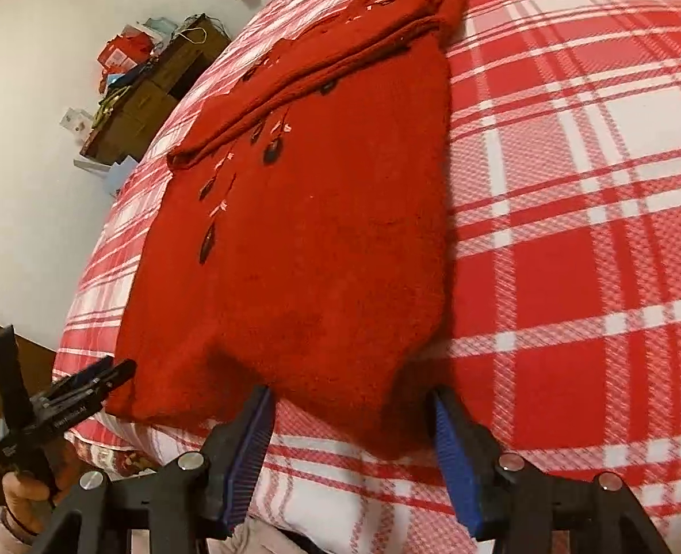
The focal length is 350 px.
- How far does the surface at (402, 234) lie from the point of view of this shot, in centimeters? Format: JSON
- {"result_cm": 14.4}
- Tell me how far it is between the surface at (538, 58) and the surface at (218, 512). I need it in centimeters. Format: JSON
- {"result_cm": 23.7}
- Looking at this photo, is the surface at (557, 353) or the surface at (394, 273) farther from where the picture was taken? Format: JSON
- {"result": "surface at (394, 273)"}
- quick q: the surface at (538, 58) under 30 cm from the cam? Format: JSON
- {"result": true}
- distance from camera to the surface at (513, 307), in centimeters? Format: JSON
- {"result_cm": 10.9}
